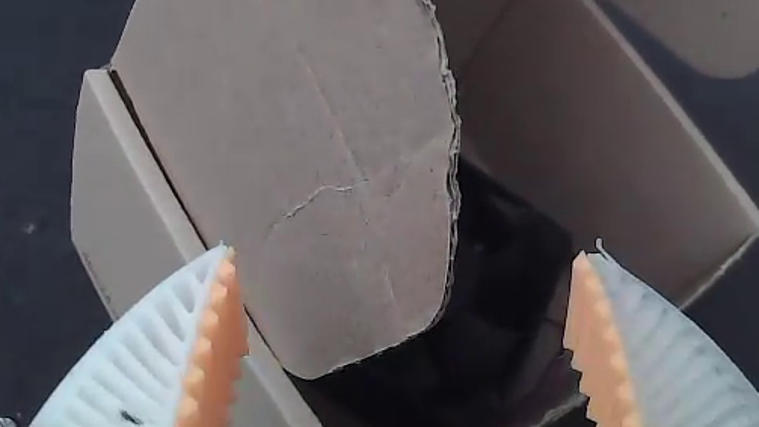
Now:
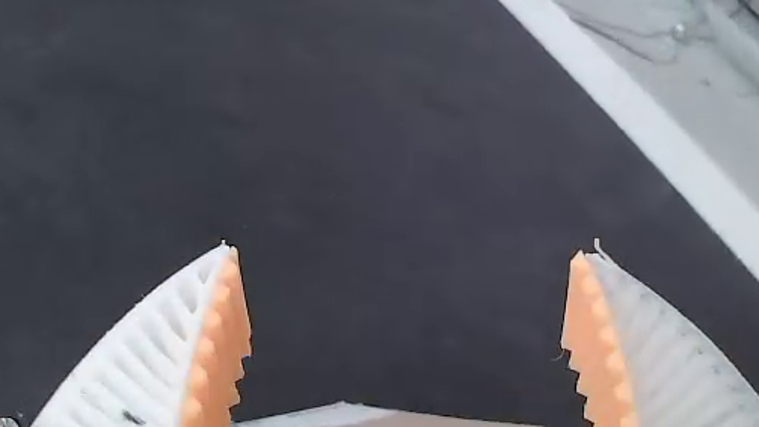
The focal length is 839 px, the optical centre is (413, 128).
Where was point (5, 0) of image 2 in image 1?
out of view
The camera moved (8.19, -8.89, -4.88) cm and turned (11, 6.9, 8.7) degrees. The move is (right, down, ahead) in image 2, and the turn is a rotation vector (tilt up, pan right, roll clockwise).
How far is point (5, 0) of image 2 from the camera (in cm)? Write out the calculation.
Same point in image 1: out of view, so can't triangulate
Depth by eye ≈ 58.9 cm
